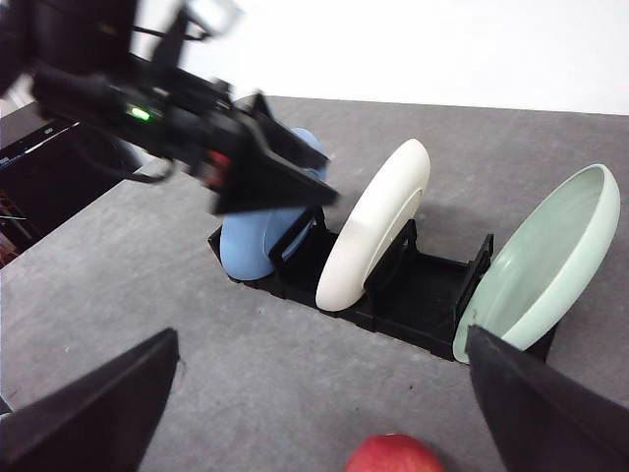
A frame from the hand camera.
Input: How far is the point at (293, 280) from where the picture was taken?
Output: 563 mm.
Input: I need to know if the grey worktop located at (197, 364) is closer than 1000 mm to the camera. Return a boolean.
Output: True
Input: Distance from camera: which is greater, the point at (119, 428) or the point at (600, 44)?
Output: The point at (600, 44).
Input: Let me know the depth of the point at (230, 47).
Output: 1051 mm.
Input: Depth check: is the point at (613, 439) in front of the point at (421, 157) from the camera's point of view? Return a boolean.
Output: True
